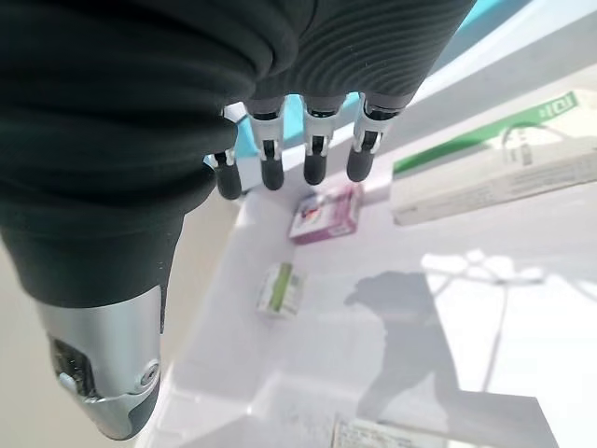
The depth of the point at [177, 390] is 0.310 metres.
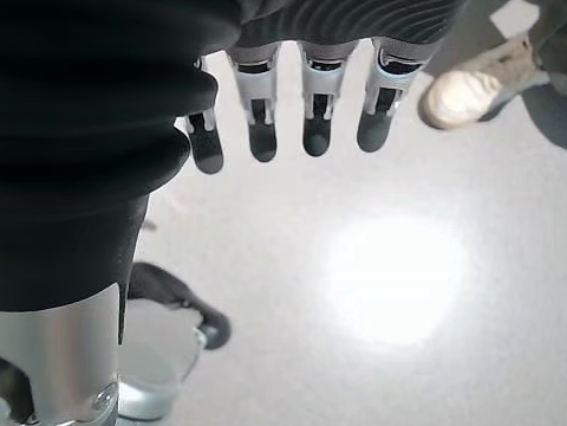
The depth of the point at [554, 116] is 0.613 metres.
